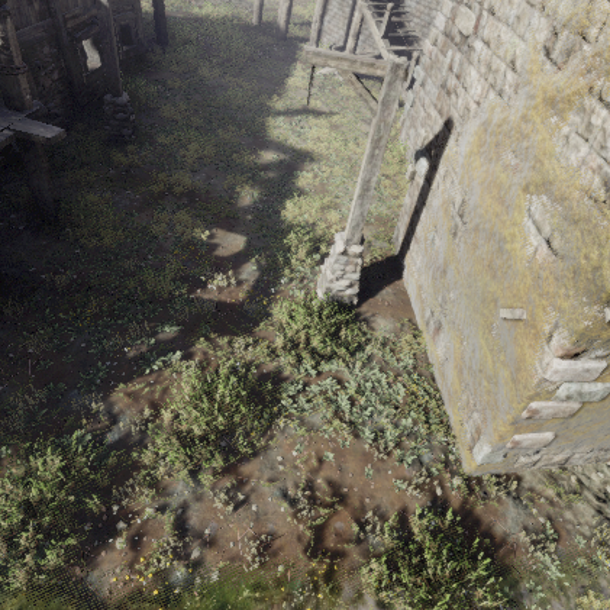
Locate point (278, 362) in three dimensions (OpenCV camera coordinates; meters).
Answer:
(-0.43, 1.04, 9.12)

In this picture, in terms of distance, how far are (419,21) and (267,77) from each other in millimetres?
6852

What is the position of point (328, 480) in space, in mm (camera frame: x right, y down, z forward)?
(411, 2597, 7398)

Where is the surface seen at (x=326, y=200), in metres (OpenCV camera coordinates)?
(0.65, -2.95, 12.71)

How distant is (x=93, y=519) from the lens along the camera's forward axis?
7.19 m

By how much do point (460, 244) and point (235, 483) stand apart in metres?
5.12

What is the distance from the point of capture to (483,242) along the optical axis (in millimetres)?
6820

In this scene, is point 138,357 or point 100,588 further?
point 138,357

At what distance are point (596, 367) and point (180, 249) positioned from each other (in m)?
8.74

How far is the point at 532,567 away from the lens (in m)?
6.61

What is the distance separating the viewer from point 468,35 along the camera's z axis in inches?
285

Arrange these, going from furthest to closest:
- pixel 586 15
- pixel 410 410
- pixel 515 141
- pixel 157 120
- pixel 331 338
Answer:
pixel 157 120
pixel 331 338
pixel 410 410
pixel 515 141
pixel 586 15

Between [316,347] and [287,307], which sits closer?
[316,347]

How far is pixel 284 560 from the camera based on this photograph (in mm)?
6687

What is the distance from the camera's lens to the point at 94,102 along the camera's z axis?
49.9 feet

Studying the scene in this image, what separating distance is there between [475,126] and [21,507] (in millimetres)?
8568

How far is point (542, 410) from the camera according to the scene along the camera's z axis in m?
5.95

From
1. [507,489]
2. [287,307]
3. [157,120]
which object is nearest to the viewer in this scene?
[507,489]

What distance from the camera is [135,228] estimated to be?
37.4ft

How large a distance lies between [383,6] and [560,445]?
17732 mm

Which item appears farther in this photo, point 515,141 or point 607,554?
point 607,554

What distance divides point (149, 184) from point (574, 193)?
423 inches

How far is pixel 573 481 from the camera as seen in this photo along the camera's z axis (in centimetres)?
740
